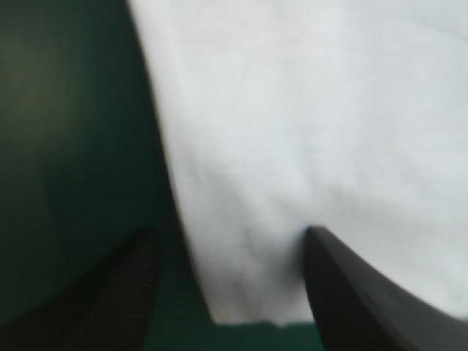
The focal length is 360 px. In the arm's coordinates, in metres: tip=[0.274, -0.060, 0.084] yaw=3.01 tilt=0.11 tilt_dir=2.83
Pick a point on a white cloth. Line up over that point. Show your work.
White cloth: pixel (308, 111)
Where the gripper would land: (235, 250)
Gap right in the picture ≈ 0.024 m
Gap up in the picture ≈ 0.046 m
Picture right, in the arm's axes = (cos(yaw), sin(yaw)) = (cos(3.01), sin(3.01)) = (-0.991, 0.131)
Picture up, in the arm's axes = (-sin(yaw), cos(yaw)) = (-0.131, -0.991)
Move = gap right * picture right + gap up * picture up = 0.024 * (-0.991, 0.131) + 0.046 * (-0.131, -0.991) = (-0.030, -0.042) m
New position = tip + move = (0.274, -0.060) + (-0.030, -0.042) = (0.244, -0.102) m
Distance to move = sqrt((-0.030)^2 + (-0.042)^2) = 0.052 m
Lined up before the move (within 0.02 m)? 0.052 >= 0.02, so no
